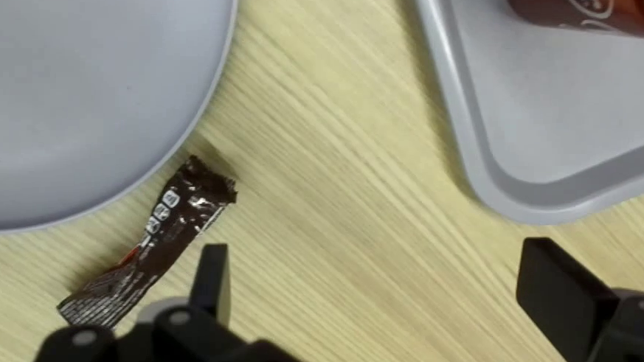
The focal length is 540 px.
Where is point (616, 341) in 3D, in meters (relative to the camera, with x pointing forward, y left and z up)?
(0.104, -0.054, -0.030)

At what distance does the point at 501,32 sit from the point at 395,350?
20.1cm

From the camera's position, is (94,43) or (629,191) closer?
(94,43)

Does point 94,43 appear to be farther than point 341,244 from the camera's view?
No

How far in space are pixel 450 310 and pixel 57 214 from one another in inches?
9.51

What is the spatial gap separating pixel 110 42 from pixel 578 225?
0.285m

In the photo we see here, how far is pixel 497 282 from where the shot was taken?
0.346 meters

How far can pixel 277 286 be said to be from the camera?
0.323 meters

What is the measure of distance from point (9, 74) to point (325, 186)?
17.3 cm

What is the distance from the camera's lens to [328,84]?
11.41 inches

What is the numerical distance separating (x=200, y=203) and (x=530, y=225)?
7.70 inches

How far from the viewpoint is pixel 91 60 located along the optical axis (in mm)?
262

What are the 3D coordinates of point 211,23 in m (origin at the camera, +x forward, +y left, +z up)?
(0.264, 0.054, 0.077)

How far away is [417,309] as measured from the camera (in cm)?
34.4

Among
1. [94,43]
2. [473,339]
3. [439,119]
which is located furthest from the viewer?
[473,339]

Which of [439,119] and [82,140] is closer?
[82,140]

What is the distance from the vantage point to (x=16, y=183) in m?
0.271

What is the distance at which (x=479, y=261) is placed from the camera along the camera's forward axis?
1.110 feet

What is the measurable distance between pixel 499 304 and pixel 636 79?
15.1 centimetres

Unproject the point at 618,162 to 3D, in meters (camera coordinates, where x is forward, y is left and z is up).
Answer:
(0.330, -0.170, 0.010)

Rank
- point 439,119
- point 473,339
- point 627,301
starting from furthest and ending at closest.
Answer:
point 473,339
point 439,119
point 627,301

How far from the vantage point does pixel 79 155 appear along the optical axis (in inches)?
10.74

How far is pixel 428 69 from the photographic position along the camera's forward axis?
0.967 feet
